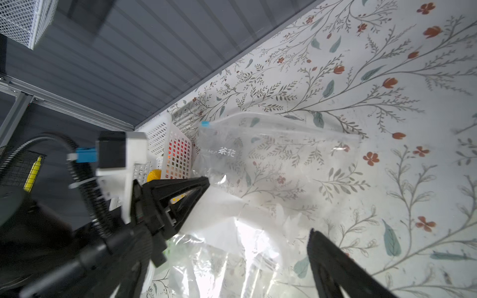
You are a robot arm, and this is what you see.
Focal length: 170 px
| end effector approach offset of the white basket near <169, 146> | 28.8 cm |
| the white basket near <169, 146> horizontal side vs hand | Left |
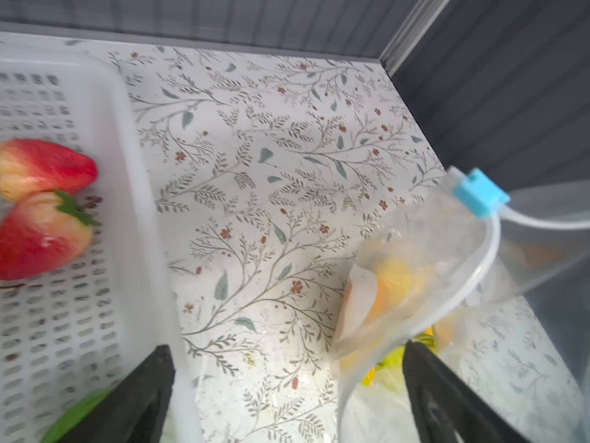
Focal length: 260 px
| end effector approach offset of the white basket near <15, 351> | 8.3 cm |
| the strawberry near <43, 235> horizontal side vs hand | Left |
